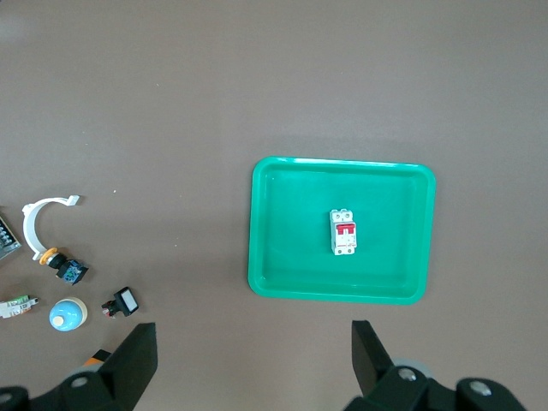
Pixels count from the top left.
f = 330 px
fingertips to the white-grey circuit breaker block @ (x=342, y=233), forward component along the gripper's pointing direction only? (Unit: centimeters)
40.3

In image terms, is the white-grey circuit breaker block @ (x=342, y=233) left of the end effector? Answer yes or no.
no

